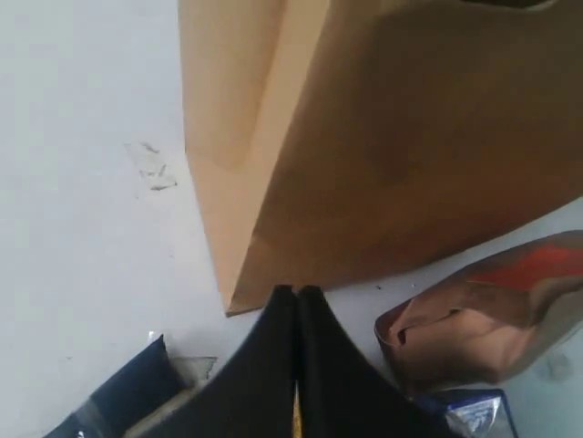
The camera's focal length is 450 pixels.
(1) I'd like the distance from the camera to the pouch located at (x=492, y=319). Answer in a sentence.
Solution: Seen from the camera, the pouch located at (x=492, y=319) lies at a depth of 22.0 centimetres.
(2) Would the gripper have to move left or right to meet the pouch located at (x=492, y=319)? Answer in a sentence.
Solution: To bring the tool in line with the pouch located at (x=492, y=319), nudge it right.
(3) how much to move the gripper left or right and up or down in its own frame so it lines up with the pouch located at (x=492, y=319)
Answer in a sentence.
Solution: Aligning the claw with the pouch located at (x=492, y=319) in the gripper frame takes 9.6 centimetres right and 6.0 centimetres down.
